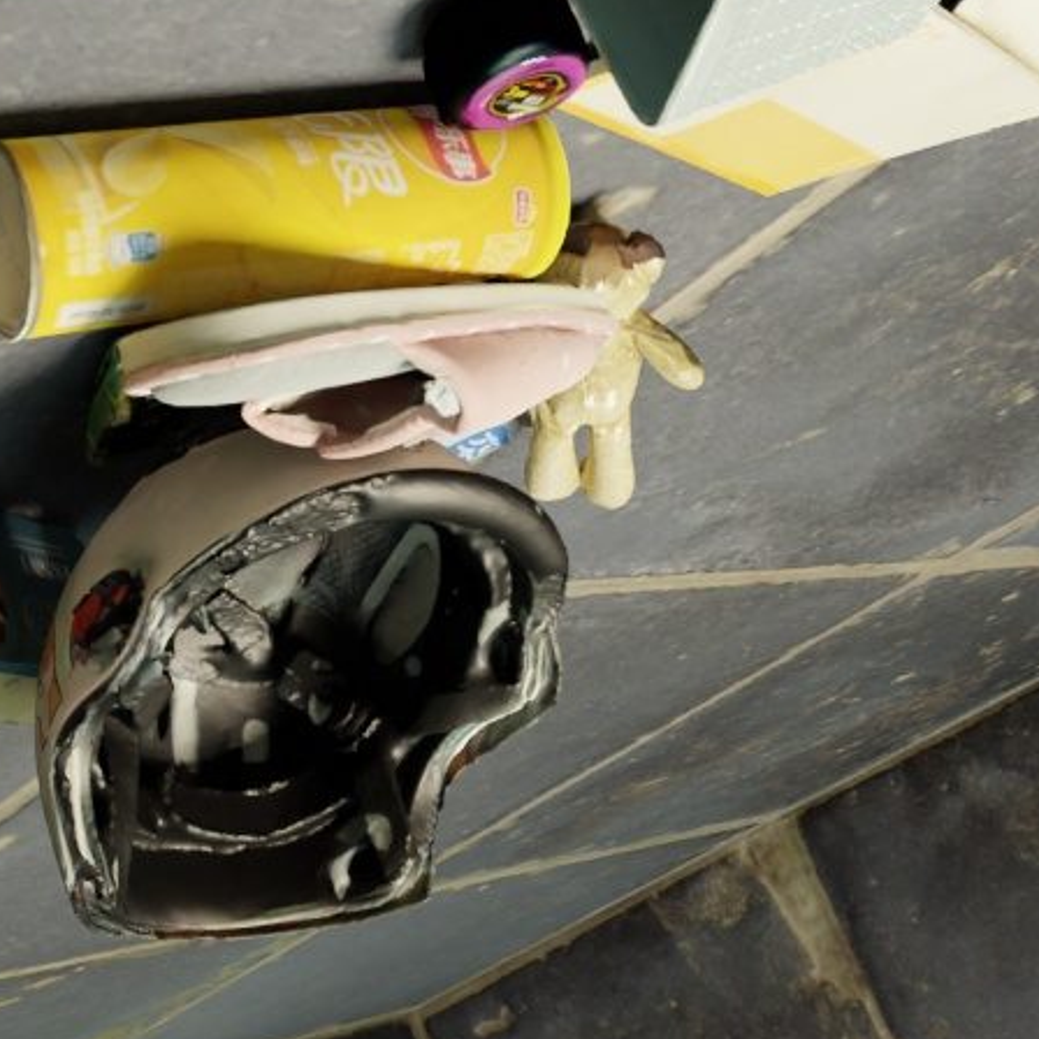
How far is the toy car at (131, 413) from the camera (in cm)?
90.4
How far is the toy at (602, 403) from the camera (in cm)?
96.9
